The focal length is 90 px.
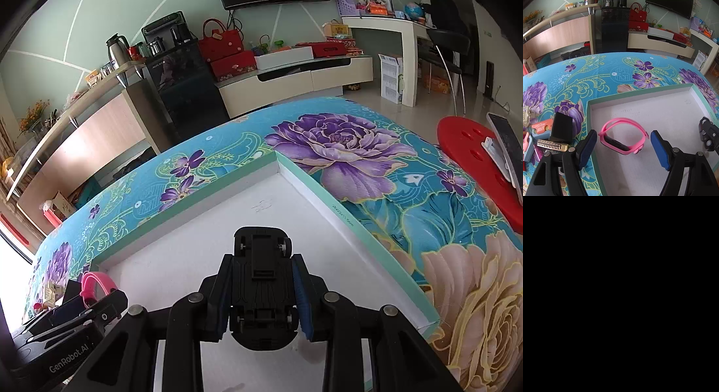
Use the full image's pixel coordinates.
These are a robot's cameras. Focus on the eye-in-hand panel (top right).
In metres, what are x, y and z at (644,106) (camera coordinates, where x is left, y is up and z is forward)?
(-0.051, -0.018, 0.193)

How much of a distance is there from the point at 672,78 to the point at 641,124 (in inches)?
7.83

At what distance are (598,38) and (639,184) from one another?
62.10 inches

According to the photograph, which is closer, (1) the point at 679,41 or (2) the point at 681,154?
(2) the point at 681,154

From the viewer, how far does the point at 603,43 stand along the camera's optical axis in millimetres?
1026

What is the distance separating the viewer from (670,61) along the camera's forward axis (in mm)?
326

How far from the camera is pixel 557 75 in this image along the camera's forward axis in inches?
9.95

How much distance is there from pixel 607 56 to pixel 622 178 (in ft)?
1.166

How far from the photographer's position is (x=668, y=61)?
12.75 inches

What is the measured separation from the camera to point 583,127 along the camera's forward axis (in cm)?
16.3

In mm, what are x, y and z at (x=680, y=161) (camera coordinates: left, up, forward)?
(-48, -50, 50)

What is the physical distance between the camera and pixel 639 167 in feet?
0.385

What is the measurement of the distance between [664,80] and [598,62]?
21.6 cm

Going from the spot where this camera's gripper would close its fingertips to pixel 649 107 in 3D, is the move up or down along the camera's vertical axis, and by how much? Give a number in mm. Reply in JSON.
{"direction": "up", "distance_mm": 26}

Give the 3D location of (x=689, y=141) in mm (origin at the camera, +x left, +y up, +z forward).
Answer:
(-143, -89, 139)

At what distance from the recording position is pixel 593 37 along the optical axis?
0.776 metres

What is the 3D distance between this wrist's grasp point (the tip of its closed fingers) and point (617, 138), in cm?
3.4

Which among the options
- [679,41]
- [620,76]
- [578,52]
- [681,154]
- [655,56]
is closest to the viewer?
[681,154]

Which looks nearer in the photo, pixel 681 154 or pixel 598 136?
pixel 681 154

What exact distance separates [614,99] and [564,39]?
1.392 m

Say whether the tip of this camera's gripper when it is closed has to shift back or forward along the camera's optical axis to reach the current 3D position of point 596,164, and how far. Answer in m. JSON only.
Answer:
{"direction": "back", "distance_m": 0.023}

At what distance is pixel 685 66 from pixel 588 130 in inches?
17.27

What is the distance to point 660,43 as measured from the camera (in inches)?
43.50

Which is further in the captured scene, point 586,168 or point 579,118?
point 579,118

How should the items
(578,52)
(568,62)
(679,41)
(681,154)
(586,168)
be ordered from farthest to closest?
(679,41)
(578,52)
(568,62)
(586,168)
(681,154)

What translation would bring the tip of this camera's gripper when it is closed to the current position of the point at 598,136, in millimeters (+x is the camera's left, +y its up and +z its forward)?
(42, -21, 23)

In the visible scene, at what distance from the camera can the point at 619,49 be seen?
111.9 cm
